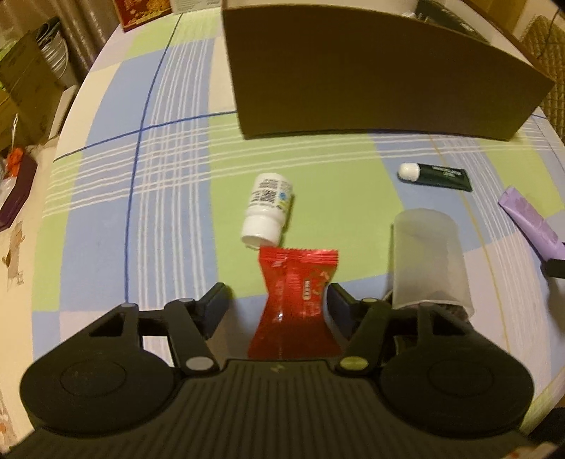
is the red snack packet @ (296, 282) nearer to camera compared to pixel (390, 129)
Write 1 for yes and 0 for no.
1

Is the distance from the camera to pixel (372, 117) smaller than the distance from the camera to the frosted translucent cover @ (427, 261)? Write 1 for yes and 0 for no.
0

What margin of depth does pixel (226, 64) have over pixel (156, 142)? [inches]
1.8 inches

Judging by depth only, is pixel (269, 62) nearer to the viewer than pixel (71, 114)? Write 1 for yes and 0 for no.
1

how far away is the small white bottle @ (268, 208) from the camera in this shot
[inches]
6.4 inches

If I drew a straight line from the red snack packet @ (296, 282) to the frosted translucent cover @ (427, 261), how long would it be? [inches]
3.1 inches

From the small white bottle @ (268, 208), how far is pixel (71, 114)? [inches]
12.2 inches

